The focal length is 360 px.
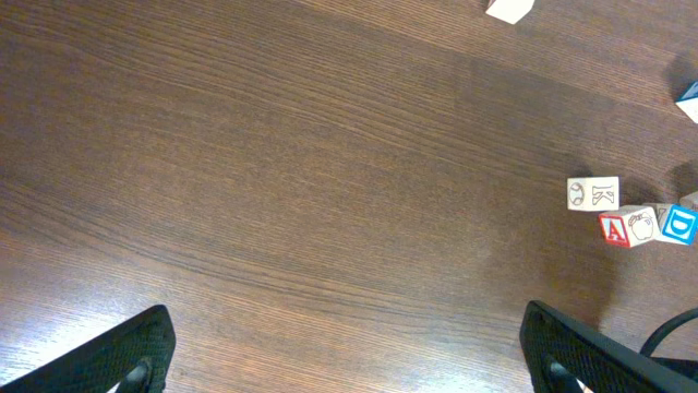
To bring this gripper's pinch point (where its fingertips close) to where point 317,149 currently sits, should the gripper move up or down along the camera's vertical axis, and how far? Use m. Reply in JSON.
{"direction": "up", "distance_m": 0.079}

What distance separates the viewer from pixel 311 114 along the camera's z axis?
32.9 cm

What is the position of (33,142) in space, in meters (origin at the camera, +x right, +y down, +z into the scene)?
(-0.285, -0.049, 0.315)

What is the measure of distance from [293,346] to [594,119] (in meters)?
0.365

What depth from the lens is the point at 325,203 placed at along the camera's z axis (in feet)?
1.087

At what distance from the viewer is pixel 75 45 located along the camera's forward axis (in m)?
0.316

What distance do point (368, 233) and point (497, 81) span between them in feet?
0.629

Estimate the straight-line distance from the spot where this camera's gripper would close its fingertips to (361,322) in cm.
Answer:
25.5

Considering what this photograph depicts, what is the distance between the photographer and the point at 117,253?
0.321 meters

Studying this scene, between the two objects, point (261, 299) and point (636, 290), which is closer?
point (261, 299)

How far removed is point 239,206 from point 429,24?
0.248 meters

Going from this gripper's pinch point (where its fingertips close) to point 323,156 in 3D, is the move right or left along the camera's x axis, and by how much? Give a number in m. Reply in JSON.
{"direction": "left", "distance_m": 0.024}

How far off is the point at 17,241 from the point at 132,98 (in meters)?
0.165

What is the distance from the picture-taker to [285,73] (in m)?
0.327

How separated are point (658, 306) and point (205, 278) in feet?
1.462

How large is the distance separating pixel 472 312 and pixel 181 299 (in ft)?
0.904

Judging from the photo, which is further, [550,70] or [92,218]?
[550,70]

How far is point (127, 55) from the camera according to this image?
1.046 feet

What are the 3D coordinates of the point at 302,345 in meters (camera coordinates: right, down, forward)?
(-0.045, 0.140, 0.333)

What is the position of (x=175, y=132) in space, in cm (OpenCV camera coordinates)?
(-16.0, -5.9, 32.2)

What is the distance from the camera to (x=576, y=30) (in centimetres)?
34.3

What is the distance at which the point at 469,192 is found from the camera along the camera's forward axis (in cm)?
33.9

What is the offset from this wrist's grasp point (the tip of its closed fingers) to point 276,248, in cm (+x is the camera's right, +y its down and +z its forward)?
(-6.8, 1.4, 23.4)

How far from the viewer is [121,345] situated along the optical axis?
7.4cm
